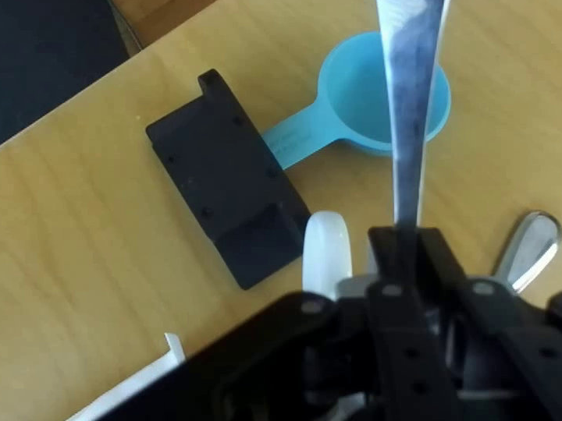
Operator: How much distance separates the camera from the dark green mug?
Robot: No dark green mug in view, so I can't say.
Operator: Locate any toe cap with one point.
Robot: I'd need a view that shows the toe cap, and this one doesn't.
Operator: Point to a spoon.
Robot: <410, 64>
